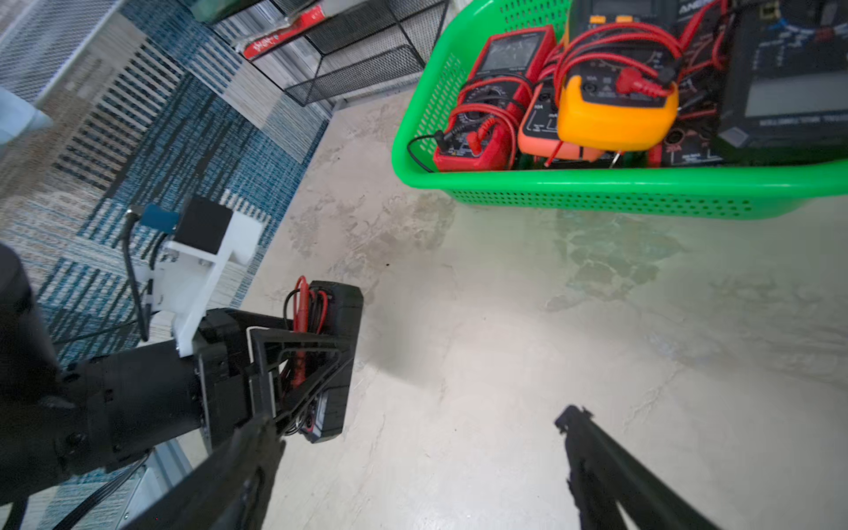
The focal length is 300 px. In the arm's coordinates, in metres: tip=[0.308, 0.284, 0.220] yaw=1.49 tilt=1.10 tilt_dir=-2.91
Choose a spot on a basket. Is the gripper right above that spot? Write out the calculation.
Basket: pixel (596, 201)
Spot straight below the gripper: (548, 451)
Gap right in the picture ≈ 0.087 m
Gap up in the picture ≈ 0.180 m
Picture right, in the arm's axes = (cos(yaw), sin(yaw)) = (cos(1.49), sin(1.49)) = (0.081, 0.997)
Picture up, in the arm's axes = (-sin(yaw), cos(yaw)) = (-0.997, 0.081)
Move = gap right × picture right + gap up × picture up = 0.087 × (0.081, 0.997) + 0.180 × (-0.997, 0.081) = (-0.172, 0.101) m
Target = tip + move = (0.308, 0.284) + (-0.172, 0.101) = (0.136, 0.385) m
Length of the move = √((-0.172)² + 0.101²) = 0.199 m
Lined up (within 0.02 m)? 0.199 ≥ 0.02, so no
